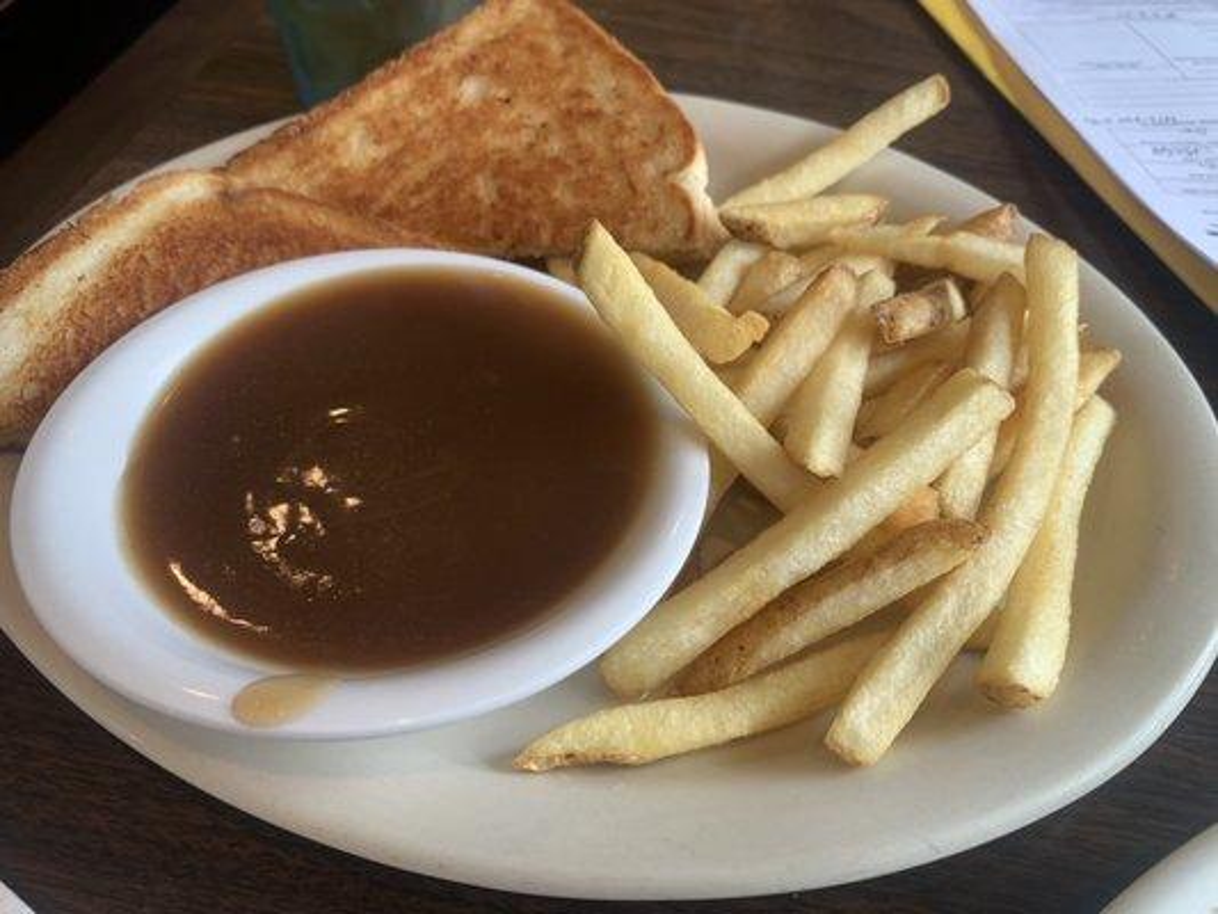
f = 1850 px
**How long is the white bowl at pixel (x=204, y=670) in reality?
1) 8.6 inches
2) 15.8 inches
3) 4.7 inches
4) 2.6 inches**
3)

**Does a 3.2 inches opening suffice to grasp the pile of french fries at pixel (x=853, y=460) across its width?
1) Yes
2) No**
2)

**Before I do anything, I need to know how wide the brown gravy at pixel (x=387, y=471) is.
1) 4.1 inches
2) 6.6 inches**
1)

**Work out how far the french fry at pixel (x=1004, y=524) is from the camera's viewpoint.
1) 54.9 inches
2) 13.4 inches
3) 21.5 inches
4) 34.3 inches**
2)

